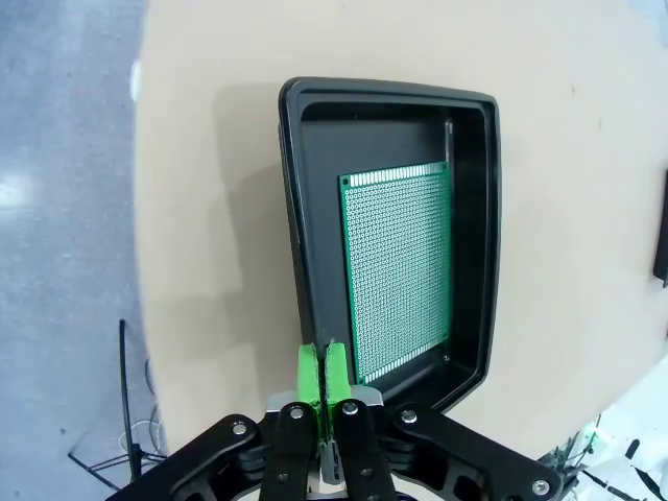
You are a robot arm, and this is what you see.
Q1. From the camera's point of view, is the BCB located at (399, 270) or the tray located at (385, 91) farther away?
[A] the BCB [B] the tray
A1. A

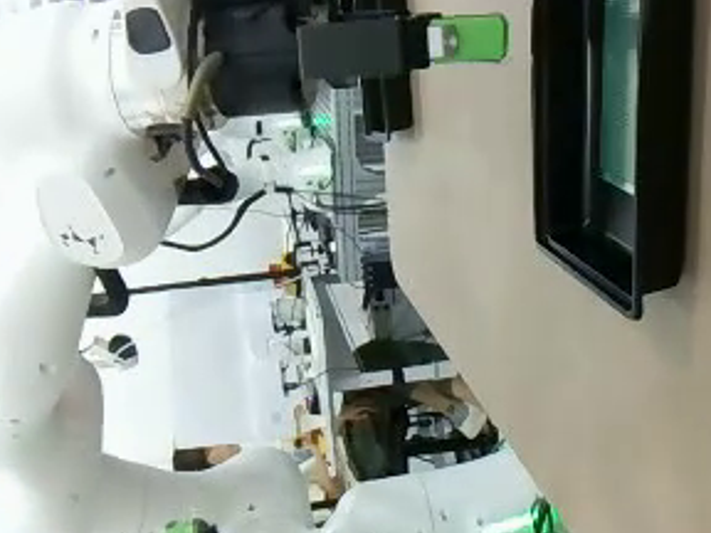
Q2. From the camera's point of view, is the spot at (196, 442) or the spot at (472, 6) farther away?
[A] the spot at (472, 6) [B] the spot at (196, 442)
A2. B

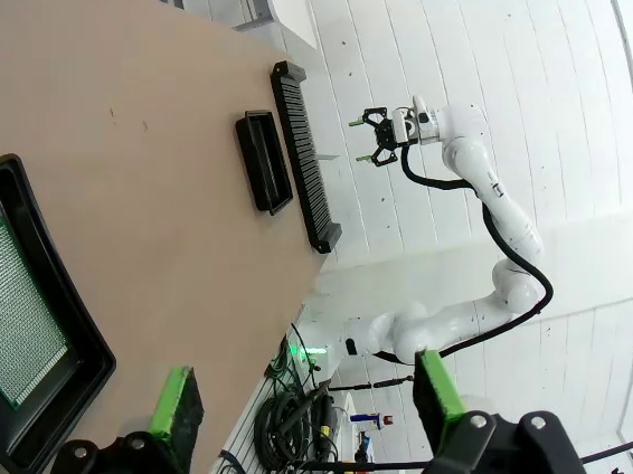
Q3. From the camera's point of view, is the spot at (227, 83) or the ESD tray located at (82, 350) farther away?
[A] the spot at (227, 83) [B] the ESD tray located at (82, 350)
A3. A

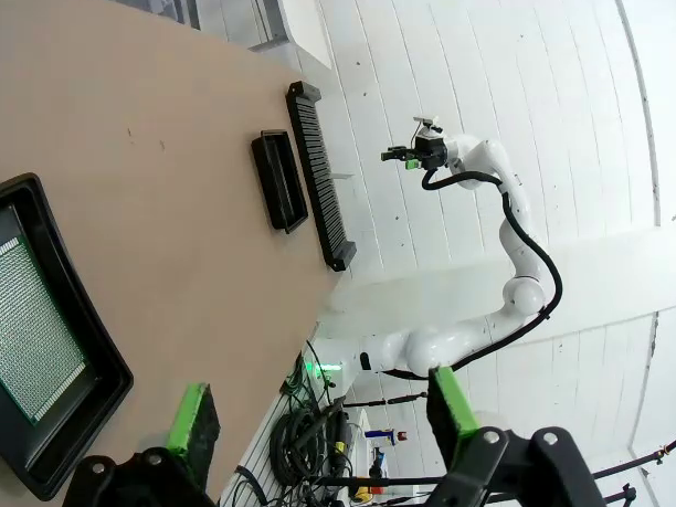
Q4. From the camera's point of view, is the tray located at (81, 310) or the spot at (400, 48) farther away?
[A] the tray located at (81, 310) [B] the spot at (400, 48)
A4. B

